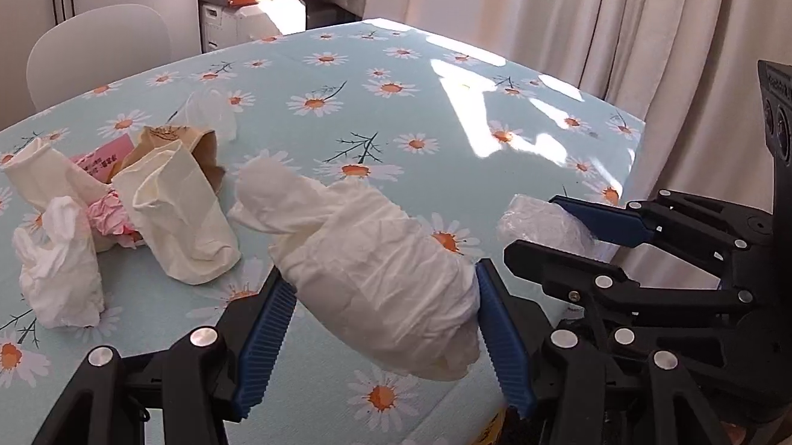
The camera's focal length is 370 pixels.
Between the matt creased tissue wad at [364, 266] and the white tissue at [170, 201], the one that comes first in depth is the matt creased tissue wad.
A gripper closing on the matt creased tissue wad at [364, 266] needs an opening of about 0.039 m.
